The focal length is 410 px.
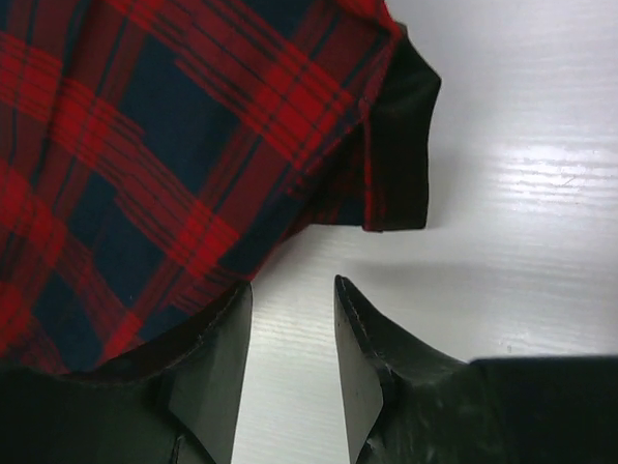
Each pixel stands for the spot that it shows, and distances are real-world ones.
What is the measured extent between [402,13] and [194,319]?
0.522 feet

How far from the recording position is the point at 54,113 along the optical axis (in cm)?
21.8

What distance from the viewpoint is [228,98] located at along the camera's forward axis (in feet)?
0.57

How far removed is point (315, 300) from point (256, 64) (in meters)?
0.11

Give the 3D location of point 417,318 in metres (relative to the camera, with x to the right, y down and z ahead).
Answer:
(0.051, 0.041, 0.192)

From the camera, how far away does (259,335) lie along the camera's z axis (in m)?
0.22

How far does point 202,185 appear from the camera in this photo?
18.5cm

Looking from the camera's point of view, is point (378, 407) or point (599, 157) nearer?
point (378, 407)

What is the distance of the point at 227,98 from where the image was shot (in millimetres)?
173

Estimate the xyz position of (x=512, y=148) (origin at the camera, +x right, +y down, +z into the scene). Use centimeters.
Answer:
(8.6, -3.5, 17.3)

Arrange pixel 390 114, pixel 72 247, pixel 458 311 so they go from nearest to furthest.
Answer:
pixel 390 114 → pixel 458 311 → pixel 72 247

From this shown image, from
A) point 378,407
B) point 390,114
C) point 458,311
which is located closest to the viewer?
point 378,407

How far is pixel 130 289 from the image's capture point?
0.709ft

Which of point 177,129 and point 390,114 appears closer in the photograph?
point 390,114

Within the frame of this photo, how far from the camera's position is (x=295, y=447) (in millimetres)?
219

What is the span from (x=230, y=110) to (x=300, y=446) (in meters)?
0.17

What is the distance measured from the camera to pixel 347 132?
15.6 centimetres

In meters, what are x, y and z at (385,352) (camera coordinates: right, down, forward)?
(0.015, 0.024, 0.081)

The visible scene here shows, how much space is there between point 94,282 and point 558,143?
24.3 centimetres

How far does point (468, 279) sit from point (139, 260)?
0.16 meters

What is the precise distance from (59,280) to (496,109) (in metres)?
0.26

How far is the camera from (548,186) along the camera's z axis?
0.17 meters

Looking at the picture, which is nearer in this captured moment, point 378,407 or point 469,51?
point 378,407
